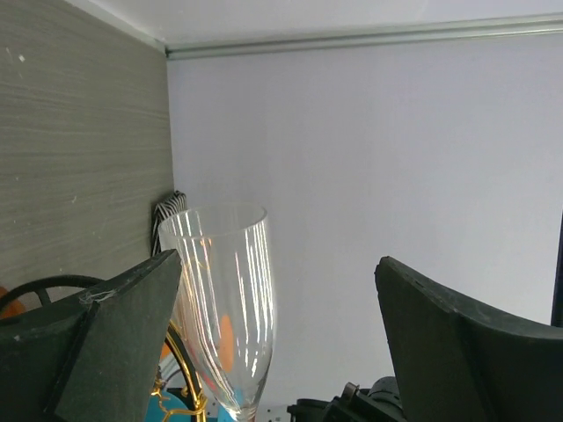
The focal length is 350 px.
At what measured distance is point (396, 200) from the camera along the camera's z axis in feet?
2.717

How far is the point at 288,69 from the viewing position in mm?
826

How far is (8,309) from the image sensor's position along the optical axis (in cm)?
42.7

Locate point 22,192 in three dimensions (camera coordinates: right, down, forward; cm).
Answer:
(-35.6, -2.8, 46.7)

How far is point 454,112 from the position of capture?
2.536 ft

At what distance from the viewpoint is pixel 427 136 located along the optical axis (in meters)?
0.792

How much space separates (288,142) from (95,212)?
1.517 feet

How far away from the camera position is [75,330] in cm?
6.5

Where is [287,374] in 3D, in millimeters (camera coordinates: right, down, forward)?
(16, 455, 960)

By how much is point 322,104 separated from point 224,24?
0.278 m

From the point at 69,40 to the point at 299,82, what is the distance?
47.7 centimetres

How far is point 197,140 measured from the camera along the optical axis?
89.9 cm

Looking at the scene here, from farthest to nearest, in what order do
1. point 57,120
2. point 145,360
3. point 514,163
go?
1. point 514,163
2. point 57,120
3. point 145,360

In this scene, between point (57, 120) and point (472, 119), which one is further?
point (472, 119)

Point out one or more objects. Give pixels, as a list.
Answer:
- bowl (225,299)

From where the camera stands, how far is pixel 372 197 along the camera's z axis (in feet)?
2.749

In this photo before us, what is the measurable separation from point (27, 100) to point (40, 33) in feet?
0.340

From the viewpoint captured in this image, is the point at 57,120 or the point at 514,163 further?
the point at 514,163
